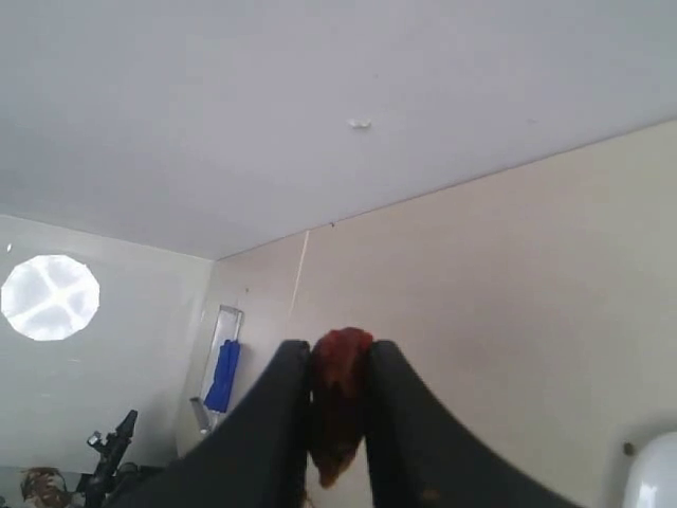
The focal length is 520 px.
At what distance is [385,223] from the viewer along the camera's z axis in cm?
60.8

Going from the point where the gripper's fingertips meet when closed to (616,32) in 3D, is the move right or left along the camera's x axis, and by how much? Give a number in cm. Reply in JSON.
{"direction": "right", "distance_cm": 12.0}

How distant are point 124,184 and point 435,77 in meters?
0.69

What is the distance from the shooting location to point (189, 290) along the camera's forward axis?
2117 mm

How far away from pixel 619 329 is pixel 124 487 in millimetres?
1710

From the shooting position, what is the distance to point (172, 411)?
2043 millimetres

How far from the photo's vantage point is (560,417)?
1.000 ft

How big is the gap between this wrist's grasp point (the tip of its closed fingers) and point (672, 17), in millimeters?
198

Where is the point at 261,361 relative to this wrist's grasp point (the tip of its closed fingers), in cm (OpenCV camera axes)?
(-14.1, 21.0, 86.7)

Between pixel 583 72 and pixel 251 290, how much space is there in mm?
1058

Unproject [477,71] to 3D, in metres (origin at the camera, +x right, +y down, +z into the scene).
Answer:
(0.074, -0.086, 0.277)

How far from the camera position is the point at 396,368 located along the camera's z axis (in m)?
0.10

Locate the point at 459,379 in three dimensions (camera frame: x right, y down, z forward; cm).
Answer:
(9.5, 11.3, 40.4)

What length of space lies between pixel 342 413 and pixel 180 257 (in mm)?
2107

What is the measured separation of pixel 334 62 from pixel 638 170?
18.3 centimetres

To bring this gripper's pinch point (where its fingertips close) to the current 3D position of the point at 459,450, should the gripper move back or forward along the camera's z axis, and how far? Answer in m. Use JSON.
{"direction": "back", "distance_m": 0.046}

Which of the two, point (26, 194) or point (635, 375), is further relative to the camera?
point (26, 194)

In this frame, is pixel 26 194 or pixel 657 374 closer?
pixel 657 374

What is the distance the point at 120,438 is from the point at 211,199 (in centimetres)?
117.2

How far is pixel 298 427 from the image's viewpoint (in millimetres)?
94

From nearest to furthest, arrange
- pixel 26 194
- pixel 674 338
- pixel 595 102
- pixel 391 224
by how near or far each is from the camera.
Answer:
pixel 674 338 < pixel 595 102 < pixel 391 224 < pixel 26 194

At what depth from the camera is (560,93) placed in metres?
0.28

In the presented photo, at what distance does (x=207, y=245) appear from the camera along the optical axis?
1555mm

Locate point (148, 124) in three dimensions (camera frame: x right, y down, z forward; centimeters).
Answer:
(-17.6, -10.2, 49.1)

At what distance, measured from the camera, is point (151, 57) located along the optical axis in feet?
1.09

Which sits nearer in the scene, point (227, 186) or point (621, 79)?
point (621, 79)

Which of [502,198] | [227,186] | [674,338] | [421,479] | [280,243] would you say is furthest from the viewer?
[280,243]
